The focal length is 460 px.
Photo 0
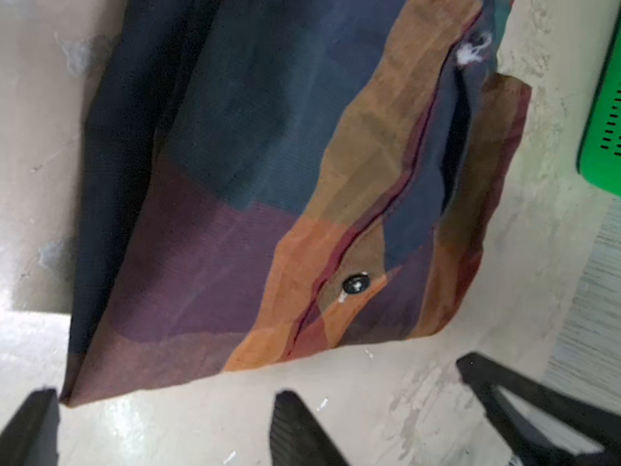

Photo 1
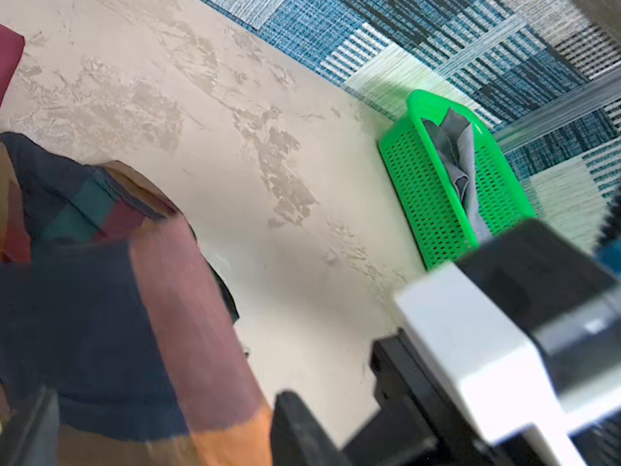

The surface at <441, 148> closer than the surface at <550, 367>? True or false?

false

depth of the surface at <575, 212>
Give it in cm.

roughly 98.6cm

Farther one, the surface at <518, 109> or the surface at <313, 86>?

the surface at <518, 109>

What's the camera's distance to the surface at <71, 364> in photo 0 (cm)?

roughly 14.6cm

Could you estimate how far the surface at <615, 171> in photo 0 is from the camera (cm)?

roughly 55.3cm

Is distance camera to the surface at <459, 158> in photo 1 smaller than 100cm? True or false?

true

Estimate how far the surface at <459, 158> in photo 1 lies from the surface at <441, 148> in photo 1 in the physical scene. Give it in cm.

roughly 3.4cm

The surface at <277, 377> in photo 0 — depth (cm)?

roughly 28.7cm

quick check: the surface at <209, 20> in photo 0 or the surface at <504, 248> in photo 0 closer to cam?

the surface at <209, 20> in photo 0

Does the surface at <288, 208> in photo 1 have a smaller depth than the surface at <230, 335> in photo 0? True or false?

false

